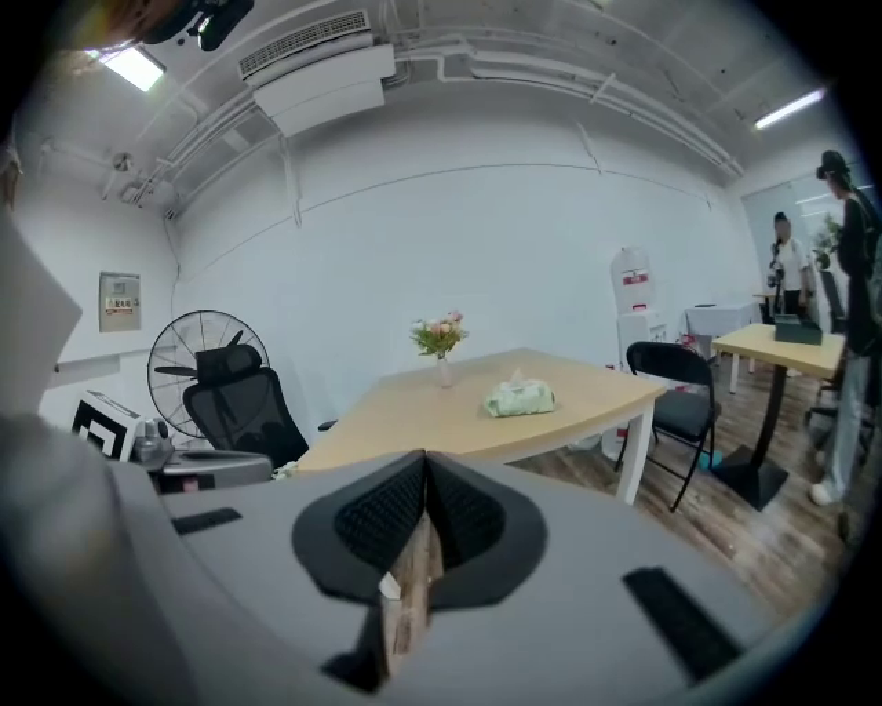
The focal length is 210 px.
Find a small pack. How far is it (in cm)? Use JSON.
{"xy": [521, 400], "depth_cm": 46.4}
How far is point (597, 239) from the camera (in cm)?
125.4
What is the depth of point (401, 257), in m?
1.300
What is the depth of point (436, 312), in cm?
133.7
